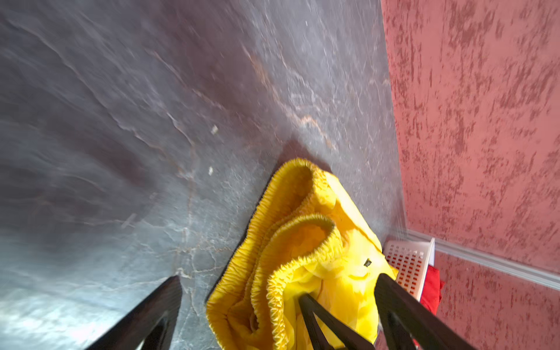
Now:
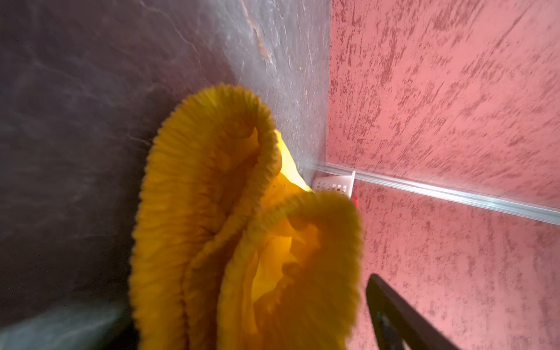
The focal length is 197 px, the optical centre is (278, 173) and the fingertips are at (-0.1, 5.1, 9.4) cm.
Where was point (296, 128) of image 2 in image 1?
[359, 189]
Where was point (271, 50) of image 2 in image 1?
[335, 142]
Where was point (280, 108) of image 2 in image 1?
[342, 175]
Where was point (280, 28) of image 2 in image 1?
[341, 129]
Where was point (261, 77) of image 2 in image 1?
[327, 157]
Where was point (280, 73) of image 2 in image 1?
[341, 153]
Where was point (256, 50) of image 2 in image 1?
[325, 145]
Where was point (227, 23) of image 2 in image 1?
[309, 137]
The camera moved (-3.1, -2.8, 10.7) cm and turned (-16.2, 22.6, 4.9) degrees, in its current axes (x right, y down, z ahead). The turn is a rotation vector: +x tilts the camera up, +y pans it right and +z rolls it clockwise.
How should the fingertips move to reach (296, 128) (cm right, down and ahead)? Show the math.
Match in image 1: (359, 189)
Lens distortion: small
With the camera's turn undone = (359, 189) rotated by (16.2, -22.6, -4.9) degrees = (276, 130)
Parallax in x = 276 - 296 = -20 px
Pixels from centre = 276 - 278 = -2 px
Depth = (focal length * move right - pixels from centre * move ahead) / parallax = (197 * (-3.1) - (-2) * 10.7) / (-20) = (-610.7 - (-21.4)) / (-20) = -589.3 / (-20) = 29.5 cm
Right of the camera ≈ 2.8 cm
Down from the camera ≈ -6.3 cm
Offset = (right, down, depth) - fingertips = (2.8, -6.3, 29.5) - (-0.1, 5.1, 9.4) = (2.9, -11.4, 20.1) cm
Would the fingertips close on that exact spot? no
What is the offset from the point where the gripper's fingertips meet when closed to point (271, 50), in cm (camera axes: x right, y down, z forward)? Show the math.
Match in image 1: (335, 142)
Lens distortion: small, but non-square pixels can throw off triangulation
Depth ≈ 16.4 cm
Right of the camera ≈ -0.5 cm
Down from the camera ≈ -9.6 cm
Offset = (right, down, depth) - fingertips = (-0.5, -9.6, 16.4) - (-0.1, 5.1, 9.4) = (-0.4, -14.7, 7.0) cm
Would the fingertips close on that exact spot? no
